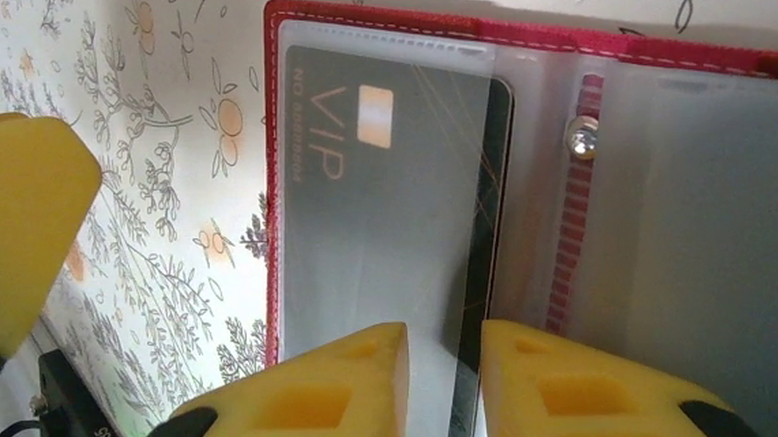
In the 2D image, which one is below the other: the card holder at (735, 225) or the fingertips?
The fingertips.
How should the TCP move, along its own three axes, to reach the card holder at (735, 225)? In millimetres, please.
Right: 38 millimeters, then up: 32 millimeters, then back: 11 millimeters.
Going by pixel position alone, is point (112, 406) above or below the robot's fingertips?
Below.
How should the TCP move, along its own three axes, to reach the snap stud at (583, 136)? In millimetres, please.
Right: 21 millimeters, then up: 38 millimeters, then forward: 4 millimeters.
